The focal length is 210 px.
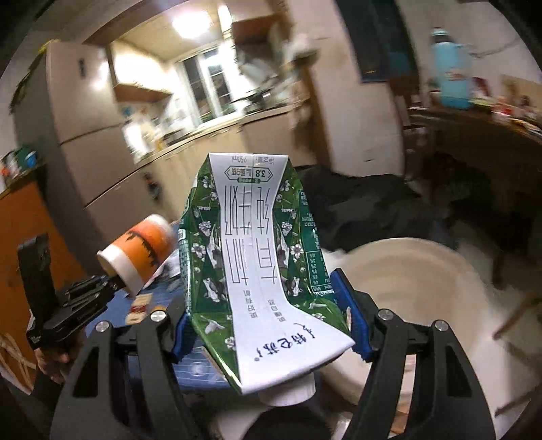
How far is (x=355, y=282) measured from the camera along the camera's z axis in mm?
319

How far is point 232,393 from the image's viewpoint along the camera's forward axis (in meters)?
0.224

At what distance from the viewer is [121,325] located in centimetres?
36.2

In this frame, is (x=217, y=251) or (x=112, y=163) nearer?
(x=217, y=251)

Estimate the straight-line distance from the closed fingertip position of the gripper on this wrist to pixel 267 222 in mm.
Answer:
44

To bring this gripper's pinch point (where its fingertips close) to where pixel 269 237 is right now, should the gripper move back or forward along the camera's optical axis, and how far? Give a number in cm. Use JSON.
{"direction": "back", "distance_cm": 2.6}

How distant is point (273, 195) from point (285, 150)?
1610mm

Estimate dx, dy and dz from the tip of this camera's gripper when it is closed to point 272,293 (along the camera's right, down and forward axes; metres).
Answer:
(-0.001, -0.004, -0.037)

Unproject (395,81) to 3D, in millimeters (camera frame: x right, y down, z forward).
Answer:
(936, -1095, 1106)

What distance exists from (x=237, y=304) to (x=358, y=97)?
1.577 meters

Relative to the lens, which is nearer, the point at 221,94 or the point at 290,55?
the point at 290,55

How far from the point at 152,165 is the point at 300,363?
73.27 inches

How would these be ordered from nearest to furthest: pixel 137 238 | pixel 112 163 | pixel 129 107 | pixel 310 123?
pixel 137 238, pixel 112 163, pixel 310 123, pixel 129 107

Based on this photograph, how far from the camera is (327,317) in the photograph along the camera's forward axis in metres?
0.083

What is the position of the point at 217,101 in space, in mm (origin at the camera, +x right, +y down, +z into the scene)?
(-957, -2079, 3006)

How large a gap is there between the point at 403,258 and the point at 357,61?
1.481 metres

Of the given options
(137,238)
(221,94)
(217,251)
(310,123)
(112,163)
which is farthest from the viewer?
(221,94)

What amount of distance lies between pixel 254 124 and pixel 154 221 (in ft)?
4.862

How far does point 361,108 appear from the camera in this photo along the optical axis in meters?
1.236

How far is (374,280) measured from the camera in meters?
0.340

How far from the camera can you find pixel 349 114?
125.5 cm

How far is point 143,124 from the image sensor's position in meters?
2.258

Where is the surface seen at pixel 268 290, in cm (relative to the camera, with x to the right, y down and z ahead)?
(-0.2, 3.1, 9.2)

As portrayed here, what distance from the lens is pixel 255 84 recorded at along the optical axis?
2.818m

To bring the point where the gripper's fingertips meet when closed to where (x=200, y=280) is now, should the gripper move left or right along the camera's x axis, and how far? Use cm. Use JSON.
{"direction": "left", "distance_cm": 3.3}

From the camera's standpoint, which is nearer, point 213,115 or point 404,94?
point 404,94

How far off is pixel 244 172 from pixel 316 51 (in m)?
1.437
